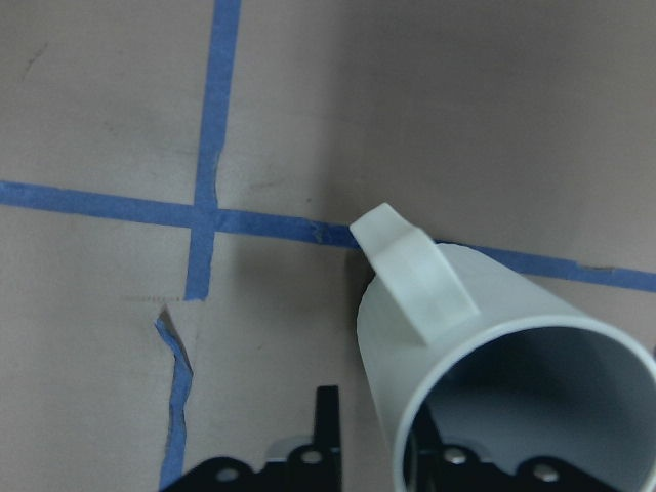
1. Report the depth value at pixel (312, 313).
about 22 cm
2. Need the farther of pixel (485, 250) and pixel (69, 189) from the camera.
pixel (485, 250)
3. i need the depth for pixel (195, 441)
about 23 cm
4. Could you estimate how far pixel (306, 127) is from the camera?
about 20 cm
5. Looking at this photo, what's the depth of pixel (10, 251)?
about 19 cm
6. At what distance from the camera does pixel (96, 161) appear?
about 19 cm
